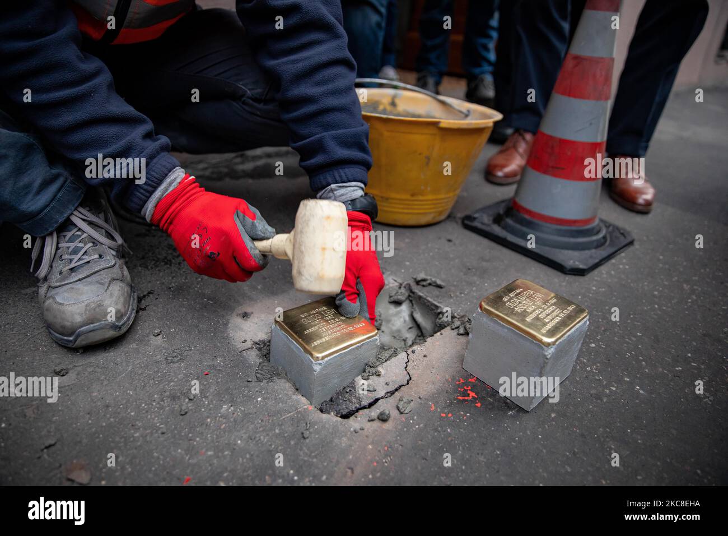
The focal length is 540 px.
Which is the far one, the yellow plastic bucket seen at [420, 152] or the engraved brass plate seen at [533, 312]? The yellow plastic bucket.
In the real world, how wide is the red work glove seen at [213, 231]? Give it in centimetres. 10.3 centimetres.
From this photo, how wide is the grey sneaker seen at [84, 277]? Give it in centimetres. 12.3 centimetres.
